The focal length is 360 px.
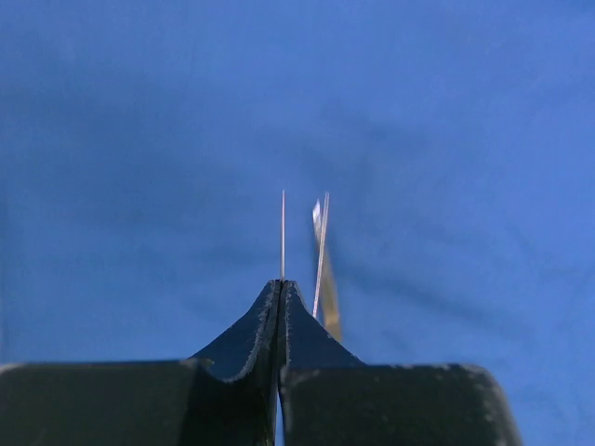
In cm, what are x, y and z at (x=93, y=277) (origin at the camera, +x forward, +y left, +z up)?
(20.8, 12.2, -3.0)

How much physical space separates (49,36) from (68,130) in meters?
0.04

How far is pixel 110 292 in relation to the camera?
0.694 feet

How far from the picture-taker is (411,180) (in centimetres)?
21.7

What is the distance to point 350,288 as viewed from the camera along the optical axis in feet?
0.77

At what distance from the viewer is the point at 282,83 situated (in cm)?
19.2

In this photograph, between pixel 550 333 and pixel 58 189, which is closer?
pixel 58 189

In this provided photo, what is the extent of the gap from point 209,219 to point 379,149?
0.348 ft

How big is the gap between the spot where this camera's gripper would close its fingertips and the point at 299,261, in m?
0.08

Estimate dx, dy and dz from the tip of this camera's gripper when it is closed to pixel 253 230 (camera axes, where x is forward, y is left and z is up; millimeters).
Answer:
(66, 21, 22)

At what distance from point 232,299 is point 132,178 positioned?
9.1 centimetres

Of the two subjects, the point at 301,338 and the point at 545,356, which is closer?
the point at 301,338

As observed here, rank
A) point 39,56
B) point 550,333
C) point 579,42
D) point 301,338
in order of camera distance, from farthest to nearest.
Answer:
point 550,333 > point 579,42 > point 39,56 > point 301,338

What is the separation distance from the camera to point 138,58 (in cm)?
17.9

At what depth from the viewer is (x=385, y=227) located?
0.736 feet

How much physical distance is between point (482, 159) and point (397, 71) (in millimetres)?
75

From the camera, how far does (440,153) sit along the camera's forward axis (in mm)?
214

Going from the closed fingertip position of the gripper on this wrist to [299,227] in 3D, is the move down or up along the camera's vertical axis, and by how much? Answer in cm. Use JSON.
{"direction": "up", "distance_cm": 2.4}

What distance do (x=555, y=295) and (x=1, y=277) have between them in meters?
0.36

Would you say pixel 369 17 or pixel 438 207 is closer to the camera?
pixel 369 17

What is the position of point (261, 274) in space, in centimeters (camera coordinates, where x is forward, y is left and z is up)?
(22.3, 2.6, -3.0)

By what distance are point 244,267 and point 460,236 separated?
5.48 inches

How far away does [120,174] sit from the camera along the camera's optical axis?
194mm

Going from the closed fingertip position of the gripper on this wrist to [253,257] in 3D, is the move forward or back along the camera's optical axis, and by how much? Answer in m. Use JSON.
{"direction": "forward", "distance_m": 0.070}

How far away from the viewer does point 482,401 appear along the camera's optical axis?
3.2 centimetres

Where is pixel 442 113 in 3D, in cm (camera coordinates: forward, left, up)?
(20.7, -8.0, 6.5)

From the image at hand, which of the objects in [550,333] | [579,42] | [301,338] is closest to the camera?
[301,338]
